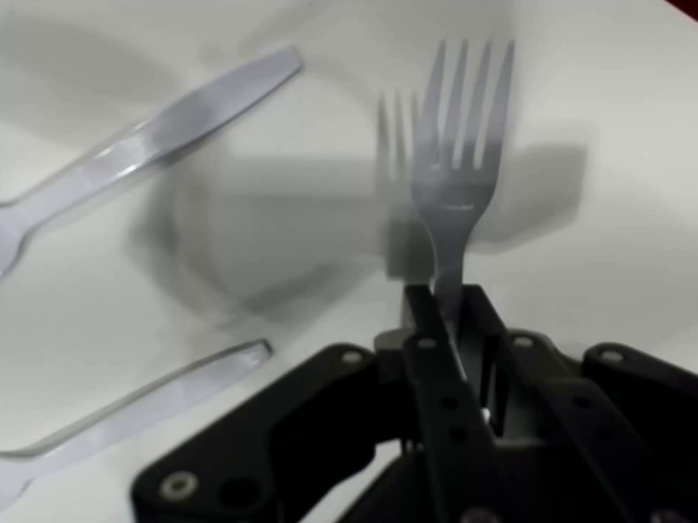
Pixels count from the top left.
I'd like the distance from the camera to the pale fork at column 455, row 192.
1. 18.2 centimeters
2. 50.3 centimeters
3. 30.2 centimeters
-> 1. 18.2 centimeters
Can you estimate how far point column 567, row 143 is from the pale fork at column 455, row 192?
1. 5.0 centimeters
2. 1.6 centimeters
3. 2.8 centimeters
-> 1. 5.0 centimeters
Give the range difference of point column 567, row 143 relative to point column 128, row 80.
1. 3.1 centimeters
2. 5.6 centimeters
3. 10.1 centimeters
-> 1. 3.1 centimeters
Estimate the extra distance from the camera to point column 142, row 396 compared with point column 416, row 304.
1. 2.3 centimeters
2. 24.0 centimeters
3. 5.1 centimeters
4. 11.1 centimeters
-> 3. 5.1 centimeters
